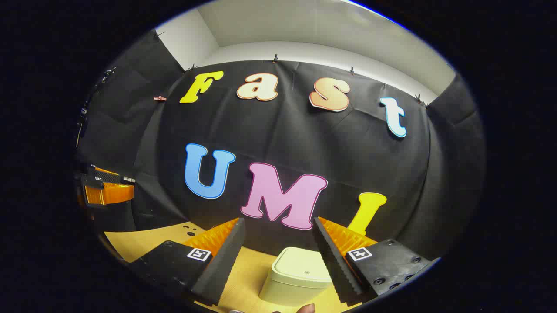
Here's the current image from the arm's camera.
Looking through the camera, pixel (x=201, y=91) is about 0.630 meters away.
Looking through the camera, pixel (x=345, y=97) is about 0.571 meters away.
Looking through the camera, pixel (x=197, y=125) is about 0.613 meters away.
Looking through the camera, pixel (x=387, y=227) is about 0.477 meters away.
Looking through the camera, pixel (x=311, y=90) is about 0.605 meters away.
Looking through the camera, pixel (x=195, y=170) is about 0.620 meters away.
